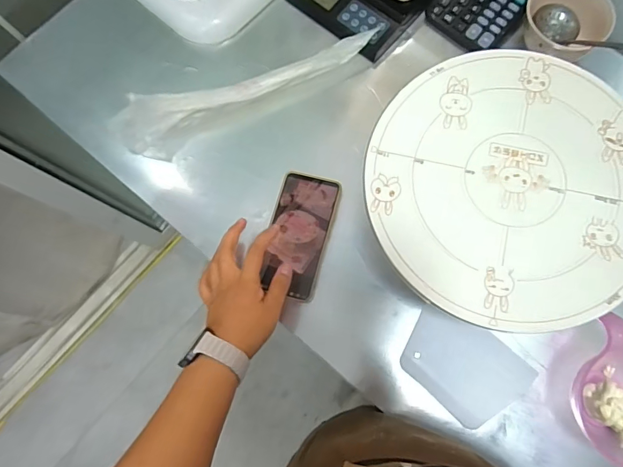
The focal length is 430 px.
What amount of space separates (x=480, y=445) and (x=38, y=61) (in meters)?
0.83

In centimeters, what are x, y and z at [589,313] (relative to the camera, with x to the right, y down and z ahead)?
(25.4, 7.3, 36.0)

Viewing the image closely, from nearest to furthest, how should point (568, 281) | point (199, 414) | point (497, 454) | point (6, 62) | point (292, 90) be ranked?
point (568, 281) < point (199, 414) < point (497, 454) < point (292, 90) < point (6, 62)

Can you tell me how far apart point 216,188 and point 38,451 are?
1.23 metres

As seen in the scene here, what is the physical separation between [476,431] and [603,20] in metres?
0.55

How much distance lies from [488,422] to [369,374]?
0.15 meters

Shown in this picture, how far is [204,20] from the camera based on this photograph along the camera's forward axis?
692 mm

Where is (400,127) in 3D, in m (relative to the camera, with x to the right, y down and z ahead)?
(0.092, -0.108, 0.427)

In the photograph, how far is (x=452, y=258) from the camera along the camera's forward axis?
0.39 meters

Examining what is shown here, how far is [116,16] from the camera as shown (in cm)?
74.4

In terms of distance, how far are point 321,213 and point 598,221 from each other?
314 mm

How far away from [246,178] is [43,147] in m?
0.67

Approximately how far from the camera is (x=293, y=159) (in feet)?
2.03

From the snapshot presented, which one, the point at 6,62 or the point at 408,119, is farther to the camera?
the point at 6,62

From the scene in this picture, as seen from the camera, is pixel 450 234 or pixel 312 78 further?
pixel 312 78

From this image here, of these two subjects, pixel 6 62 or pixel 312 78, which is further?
pixel 6 62

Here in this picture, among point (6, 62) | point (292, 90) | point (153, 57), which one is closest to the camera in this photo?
point (292, 90)

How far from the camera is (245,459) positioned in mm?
1288

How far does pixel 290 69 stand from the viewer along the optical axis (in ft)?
1.96

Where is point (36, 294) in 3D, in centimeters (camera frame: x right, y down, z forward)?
(-72.5, 16.5, 124.5)

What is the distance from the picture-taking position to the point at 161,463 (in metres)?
0.37

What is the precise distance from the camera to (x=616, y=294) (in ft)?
1.18

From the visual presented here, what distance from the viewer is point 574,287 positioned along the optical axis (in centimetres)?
36.4
